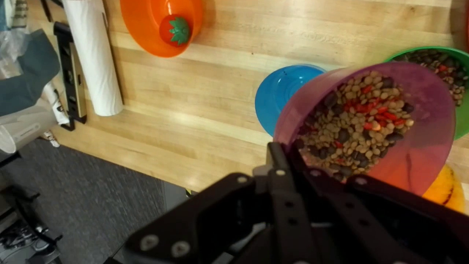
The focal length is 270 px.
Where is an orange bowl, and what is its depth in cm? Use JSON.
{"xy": [144, 12], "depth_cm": 40.0}
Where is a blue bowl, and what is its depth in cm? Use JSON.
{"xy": [280, 84], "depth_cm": 38.9}
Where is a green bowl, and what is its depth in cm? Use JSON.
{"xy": [458, 54], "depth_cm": 27.4}
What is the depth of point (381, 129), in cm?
19.8
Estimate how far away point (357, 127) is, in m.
0.200
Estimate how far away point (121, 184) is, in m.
2.615
